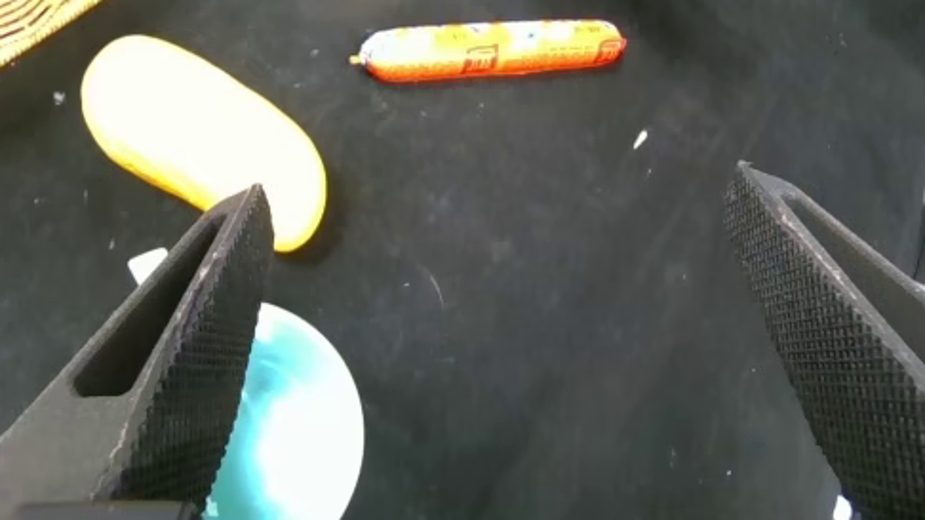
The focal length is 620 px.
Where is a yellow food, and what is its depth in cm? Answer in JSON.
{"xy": [187, 130], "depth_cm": 25.5}
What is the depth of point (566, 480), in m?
0.286
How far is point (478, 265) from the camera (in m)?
0.314
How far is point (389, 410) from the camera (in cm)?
27.4
